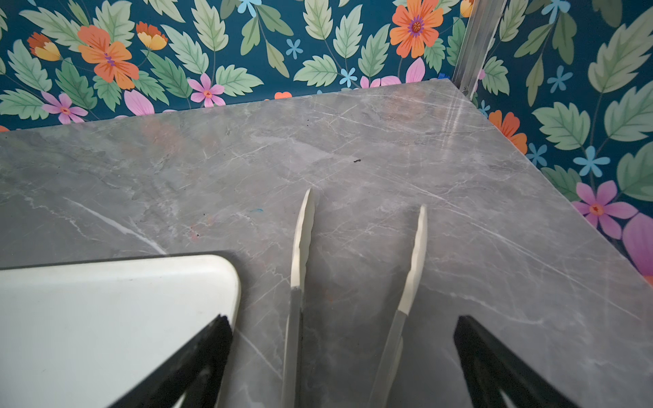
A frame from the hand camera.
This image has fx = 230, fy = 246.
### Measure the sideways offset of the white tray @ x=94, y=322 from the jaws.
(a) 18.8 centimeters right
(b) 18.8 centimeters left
b

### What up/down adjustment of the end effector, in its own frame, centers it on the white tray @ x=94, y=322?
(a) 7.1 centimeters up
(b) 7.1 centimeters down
b

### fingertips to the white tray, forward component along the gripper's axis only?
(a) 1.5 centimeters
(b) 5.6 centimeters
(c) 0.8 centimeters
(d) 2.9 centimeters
b

